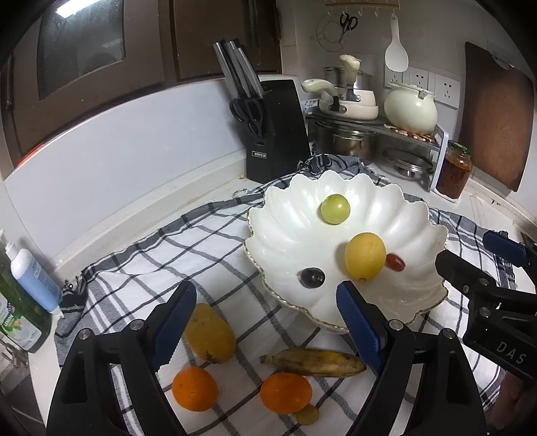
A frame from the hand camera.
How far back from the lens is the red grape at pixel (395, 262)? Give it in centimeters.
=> Looks like 24.6 cm.
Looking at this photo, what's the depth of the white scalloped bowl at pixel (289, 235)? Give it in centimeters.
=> Looks like 31.3 cm.
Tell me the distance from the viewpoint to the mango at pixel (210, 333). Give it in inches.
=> It's about 7.1 in away.
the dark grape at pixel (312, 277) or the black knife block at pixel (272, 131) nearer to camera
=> The dark grape, it seems.
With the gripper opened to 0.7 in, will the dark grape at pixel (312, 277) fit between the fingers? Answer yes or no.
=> No
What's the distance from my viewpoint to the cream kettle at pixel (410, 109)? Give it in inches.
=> About 13.9 in.
